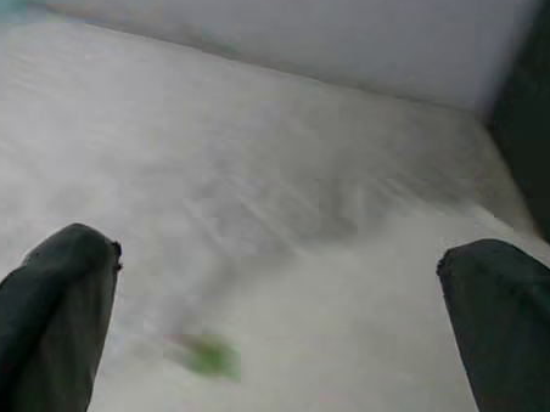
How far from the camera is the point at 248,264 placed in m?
0.620

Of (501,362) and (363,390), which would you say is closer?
(501,362)

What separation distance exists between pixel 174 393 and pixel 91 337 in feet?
0.829

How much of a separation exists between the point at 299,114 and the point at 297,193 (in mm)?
307

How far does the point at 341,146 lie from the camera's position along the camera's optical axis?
95.2 cm

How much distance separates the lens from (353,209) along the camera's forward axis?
2.566ft

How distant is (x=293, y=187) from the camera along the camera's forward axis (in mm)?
801

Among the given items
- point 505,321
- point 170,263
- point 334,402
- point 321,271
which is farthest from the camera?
point 170,263

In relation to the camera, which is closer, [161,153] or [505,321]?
[505,321]

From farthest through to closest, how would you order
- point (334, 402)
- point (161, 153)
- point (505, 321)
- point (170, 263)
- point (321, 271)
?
point (161, 153), point (170, 263), point (321, 271), point (334, 402), point (505, 321)

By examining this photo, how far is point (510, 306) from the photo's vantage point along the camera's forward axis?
0.263 feet

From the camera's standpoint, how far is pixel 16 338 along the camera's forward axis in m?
0.059

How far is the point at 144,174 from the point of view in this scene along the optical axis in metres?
0.744

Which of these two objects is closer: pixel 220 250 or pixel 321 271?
pixel 321 271

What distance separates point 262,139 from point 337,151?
0.141 meters

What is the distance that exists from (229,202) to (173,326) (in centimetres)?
25.6

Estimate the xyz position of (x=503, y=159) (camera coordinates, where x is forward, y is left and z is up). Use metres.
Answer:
(1.037, -0.455, 0.091)

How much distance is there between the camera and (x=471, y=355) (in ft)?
0.311

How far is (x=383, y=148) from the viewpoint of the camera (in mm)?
976

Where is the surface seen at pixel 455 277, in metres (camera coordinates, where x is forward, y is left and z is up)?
(0.103, -0.036, -0.015)

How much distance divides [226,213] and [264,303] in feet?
1.063

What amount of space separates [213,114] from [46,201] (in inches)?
16.04

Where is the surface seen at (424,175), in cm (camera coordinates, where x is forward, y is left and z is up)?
(92.2, -26.6, 5.3)
